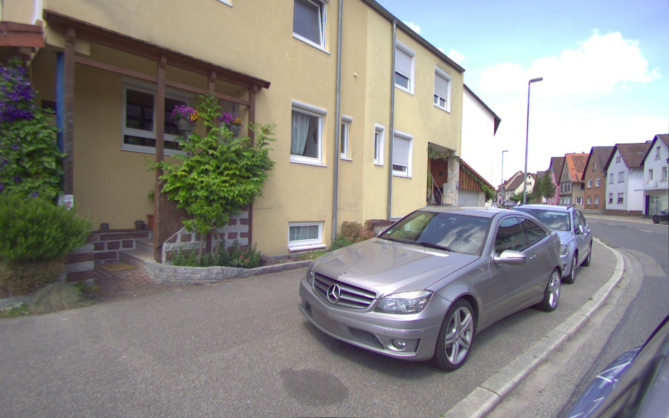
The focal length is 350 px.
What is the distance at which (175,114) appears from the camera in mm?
5839

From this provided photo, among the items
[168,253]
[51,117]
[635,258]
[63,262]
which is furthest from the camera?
[635,258]

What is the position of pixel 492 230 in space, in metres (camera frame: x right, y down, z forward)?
(1.81, 0.28, 3.86)

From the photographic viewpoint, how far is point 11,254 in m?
3.70

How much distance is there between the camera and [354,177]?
9.55 metres

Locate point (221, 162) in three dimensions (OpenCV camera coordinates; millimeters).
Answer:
(-1901, -718, 6061)

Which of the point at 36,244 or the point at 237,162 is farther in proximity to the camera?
the point at 237,162

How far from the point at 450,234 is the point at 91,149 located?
6.33 m

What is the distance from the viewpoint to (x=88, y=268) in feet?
18.6

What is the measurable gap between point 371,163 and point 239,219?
4745 millimetres

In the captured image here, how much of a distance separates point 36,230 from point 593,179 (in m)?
71.5

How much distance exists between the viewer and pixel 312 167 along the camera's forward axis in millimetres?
8304

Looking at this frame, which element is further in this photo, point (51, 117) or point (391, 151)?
point (391, 151)

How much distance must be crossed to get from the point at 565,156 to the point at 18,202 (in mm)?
95221

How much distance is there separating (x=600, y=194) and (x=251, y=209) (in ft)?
213

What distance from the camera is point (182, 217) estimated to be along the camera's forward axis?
583cm

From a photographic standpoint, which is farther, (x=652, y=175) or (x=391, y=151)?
(x=652, y=175)

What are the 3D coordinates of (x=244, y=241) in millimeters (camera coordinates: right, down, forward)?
(-1677, 693, 6736)

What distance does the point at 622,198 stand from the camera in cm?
4705

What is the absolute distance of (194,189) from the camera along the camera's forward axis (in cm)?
570

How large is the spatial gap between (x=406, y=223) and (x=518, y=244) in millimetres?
1469

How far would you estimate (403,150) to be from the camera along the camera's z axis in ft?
38.0

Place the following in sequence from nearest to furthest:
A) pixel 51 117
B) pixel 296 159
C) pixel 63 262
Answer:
pixel 63 262 < pixel 51 117 < pixel 296 159
